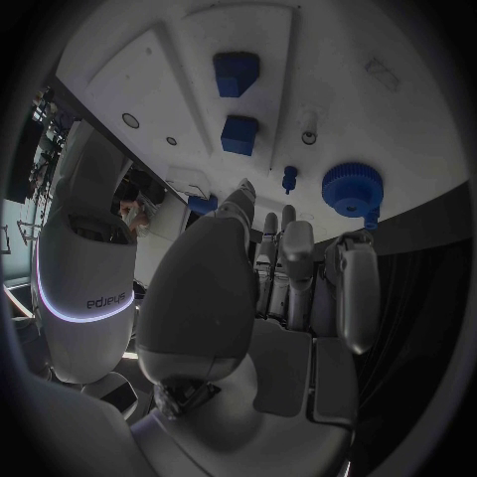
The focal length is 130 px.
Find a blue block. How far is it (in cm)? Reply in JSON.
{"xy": [238, 133], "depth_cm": 7.7}
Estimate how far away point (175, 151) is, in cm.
13.5
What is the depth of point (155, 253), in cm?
180.5
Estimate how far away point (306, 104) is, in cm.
6.1
